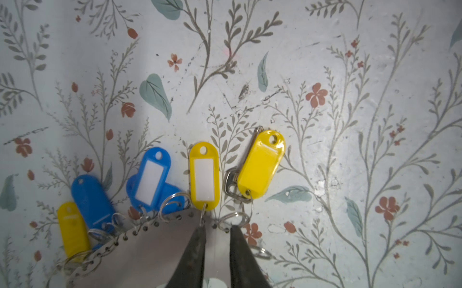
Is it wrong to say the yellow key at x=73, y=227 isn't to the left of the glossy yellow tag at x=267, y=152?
yes
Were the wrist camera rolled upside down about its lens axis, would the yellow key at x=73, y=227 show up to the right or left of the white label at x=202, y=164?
right
